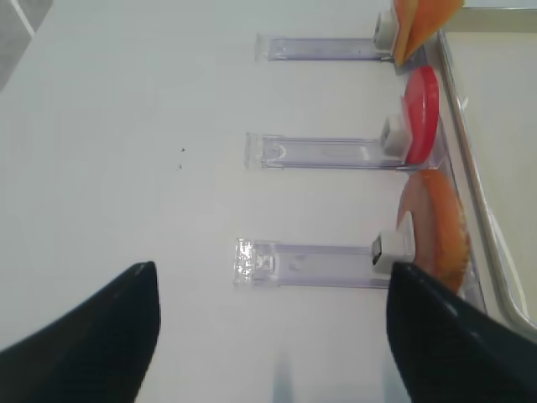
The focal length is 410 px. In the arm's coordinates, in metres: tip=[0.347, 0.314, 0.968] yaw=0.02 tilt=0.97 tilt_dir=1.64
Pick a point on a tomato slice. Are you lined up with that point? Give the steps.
Tomato slice: at (421, 113)
Going straight down, the gripper lands at: (288, 384)
Error right in the picture: about 0.114 m
Error up in the picture: about 0.184 m
Picture right, in the arm's axes = (cos(yaw), sin(yaw)) = (cos(0.02), sin(0.02)) = (1.000, 0.020)
Picture up, in the arm's axes = (-sin(yaw), cos(yaw)) = (-0.020, 1.000)
Move = error right * picture right + error up * picture up = 0.114 * (1.000, 0.020) + 0.184 * (-0.020, 1.000) = (0.110, 0.186) m
Goal = tip + move = (0.347, 0.314) + (0.110, 0.186) = (0.457, 0.500) m
Length of the move = sqrt(0.110^2 + 0.186^2) = 0.216 m
Lined up (within 0.02 m)? 0.216 >= 0.02, so no
